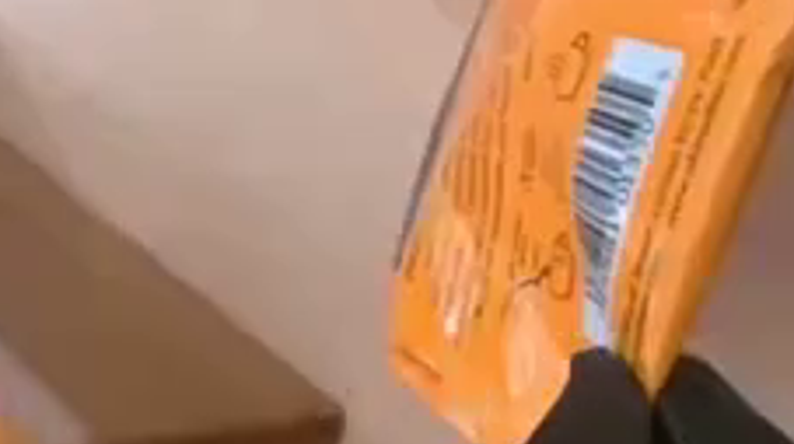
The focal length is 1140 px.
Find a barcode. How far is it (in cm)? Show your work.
Position in the image: (638, 78)
Endpoints: (584, 289), (644, 44)
Apparent span = sqrt((644 - 584)**2 + (289 - 44)**2) = 252 px
Actual span ~ 2.4 cm
Distance = focal length * actual span / apparent span = 1140 * 2.4 / 252 = 10.9 cm
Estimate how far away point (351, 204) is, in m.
0.191
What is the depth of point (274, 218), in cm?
20.2
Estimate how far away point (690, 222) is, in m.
0.096
